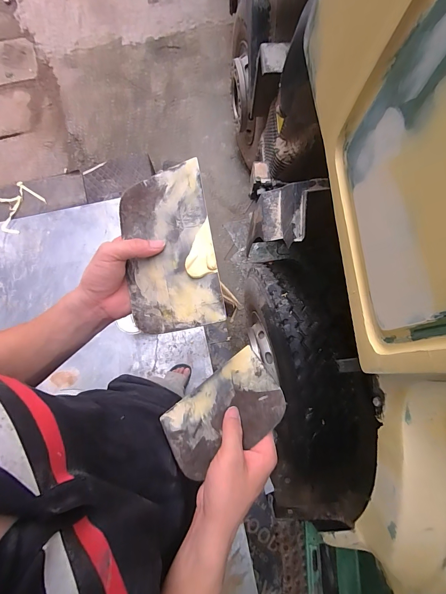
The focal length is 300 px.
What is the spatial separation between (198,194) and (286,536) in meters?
1.551

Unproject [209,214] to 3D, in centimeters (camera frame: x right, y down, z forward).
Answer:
(-9.7, -60.9, 223.0)

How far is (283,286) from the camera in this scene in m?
1.283

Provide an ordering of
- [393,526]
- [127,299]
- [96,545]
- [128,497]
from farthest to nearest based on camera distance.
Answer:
[393,526] → [127,299] → [128,497] → [96,545]

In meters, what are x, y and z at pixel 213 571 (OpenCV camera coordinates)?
(-0.009, 0.260, 0.286)

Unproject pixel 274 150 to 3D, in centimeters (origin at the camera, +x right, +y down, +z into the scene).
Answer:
(22.4, -64.0, 131.5)

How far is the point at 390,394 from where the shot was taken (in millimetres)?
523

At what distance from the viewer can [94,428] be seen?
32.0 centimetres

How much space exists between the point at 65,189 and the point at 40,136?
115.2cm

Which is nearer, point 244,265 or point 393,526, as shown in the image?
point 393,526

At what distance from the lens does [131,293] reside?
0.359 metres

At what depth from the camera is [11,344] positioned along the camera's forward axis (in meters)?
0.369

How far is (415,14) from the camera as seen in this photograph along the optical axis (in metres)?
0.382

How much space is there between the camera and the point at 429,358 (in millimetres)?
382

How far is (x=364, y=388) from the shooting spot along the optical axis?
1.097 m

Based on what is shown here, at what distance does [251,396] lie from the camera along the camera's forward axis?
37.1 centimetres

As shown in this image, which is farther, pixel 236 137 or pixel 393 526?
pixel 236 137

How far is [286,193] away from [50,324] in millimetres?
938

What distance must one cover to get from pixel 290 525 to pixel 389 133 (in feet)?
5.048

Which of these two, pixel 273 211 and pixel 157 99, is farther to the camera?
pixel 157 99

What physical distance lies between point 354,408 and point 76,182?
1.580 m

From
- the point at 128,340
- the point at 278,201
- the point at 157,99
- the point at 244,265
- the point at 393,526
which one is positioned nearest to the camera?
the point at 393,526

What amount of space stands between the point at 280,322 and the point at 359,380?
35.5 cm
